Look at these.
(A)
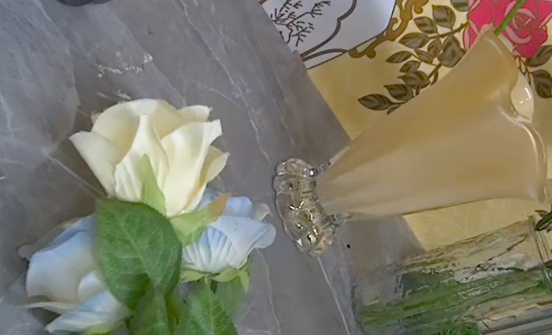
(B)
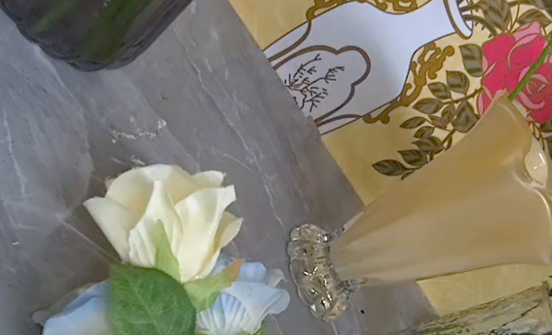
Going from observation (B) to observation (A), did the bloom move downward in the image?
no
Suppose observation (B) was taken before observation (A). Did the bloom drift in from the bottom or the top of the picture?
the bottom
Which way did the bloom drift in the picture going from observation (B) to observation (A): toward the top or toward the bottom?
toward the top
